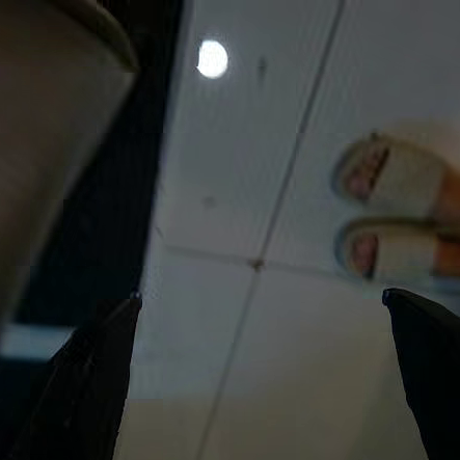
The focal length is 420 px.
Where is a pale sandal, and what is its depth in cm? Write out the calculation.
Pixel: (408, 184)
Edges: (342, 156), (439, 193)
Size in pixels = √((439 − 342)² + (193 − 156)²) = 104 px
Real size ≈ 16.6 cm
Distance = focal length × real size / size in pixels = 420 × 16.6 / 104 = 67.0 cm
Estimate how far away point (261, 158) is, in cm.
64.0
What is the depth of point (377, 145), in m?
0.652
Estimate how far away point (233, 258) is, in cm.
69.8
